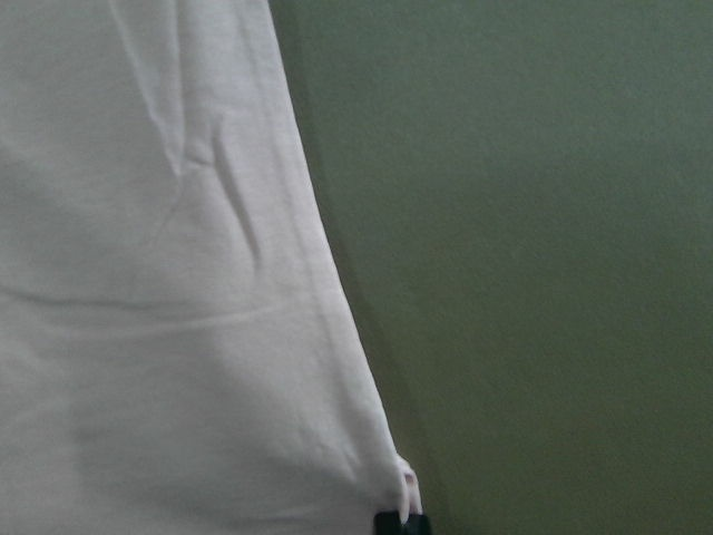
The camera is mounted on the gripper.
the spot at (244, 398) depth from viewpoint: 151 mm.
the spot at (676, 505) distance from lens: 149 mm.
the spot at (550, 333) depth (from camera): 151 mm.
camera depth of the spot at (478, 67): 152 mm.
